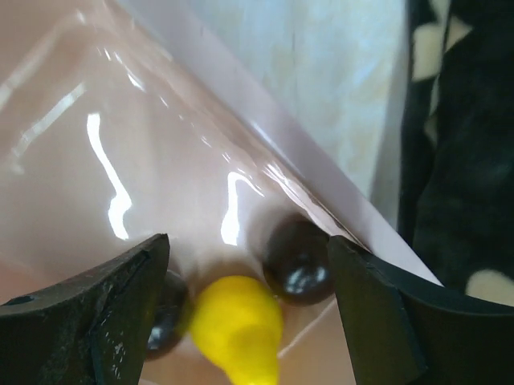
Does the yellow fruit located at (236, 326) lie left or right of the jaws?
Left
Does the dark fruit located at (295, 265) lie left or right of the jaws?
Right
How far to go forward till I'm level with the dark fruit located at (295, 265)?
About 2.0 cm
